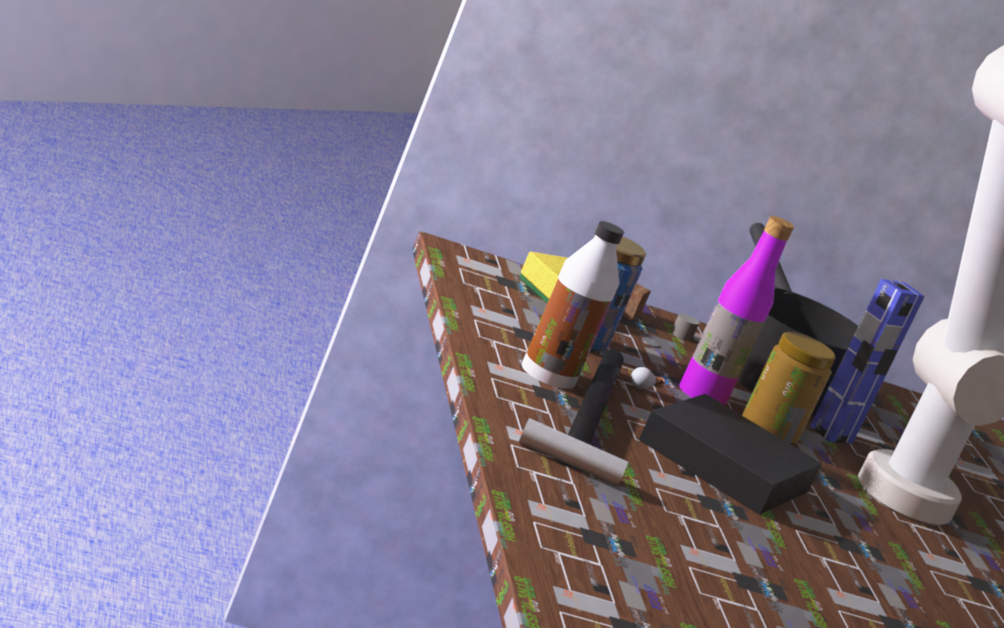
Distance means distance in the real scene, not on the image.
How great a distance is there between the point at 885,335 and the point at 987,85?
1.183 ft

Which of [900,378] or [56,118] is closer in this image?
[900,378]

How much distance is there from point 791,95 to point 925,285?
36.3 cm

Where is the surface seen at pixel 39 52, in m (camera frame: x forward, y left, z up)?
(4.787, 1.079, 0.610)

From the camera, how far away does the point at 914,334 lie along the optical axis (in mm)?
2990

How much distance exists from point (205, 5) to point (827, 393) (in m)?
3.03

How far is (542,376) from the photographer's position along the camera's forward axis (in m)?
2.27

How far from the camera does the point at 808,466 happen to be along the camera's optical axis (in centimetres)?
223.7

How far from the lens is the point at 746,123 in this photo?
2830 mm

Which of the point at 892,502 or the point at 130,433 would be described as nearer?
the point at 892,502

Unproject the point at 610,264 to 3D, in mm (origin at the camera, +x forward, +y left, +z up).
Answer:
(2243, -119, 54)

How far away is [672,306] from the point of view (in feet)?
9.59

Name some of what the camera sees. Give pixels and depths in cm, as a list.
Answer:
- jar (790, 385): 235.3 cm
- box (867, 361): 242.2 cm

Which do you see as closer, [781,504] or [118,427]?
[781,504]

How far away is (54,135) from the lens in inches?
184.52

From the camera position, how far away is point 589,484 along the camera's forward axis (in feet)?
6.77

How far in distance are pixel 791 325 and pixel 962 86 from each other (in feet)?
1.54

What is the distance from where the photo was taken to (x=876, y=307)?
7.933ft
